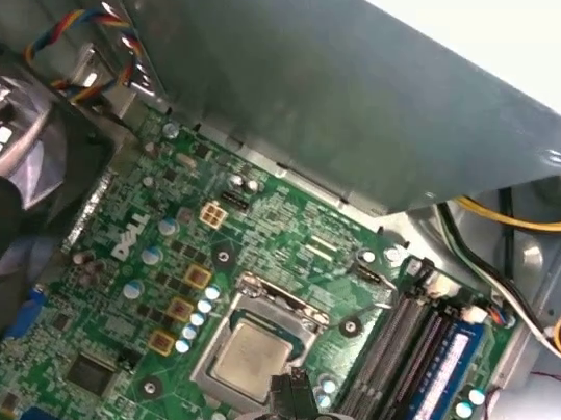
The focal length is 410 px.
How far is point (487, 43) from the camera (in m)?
0.077
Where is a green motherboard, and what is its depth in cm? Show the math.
Pixel: (152, 339)
Opposite edges: (62, 253), (332, 407)
Size in pixels = √((332 − 62)² + (407 − 253)²) = 311 px
True size ≈ 15.7 cm
Depth = focal length × true size / size in pixels = 410 × 15.7 / 311 = 20.7 cm
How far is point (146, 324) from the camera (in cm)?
20.8
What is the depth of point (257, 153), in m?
0.226
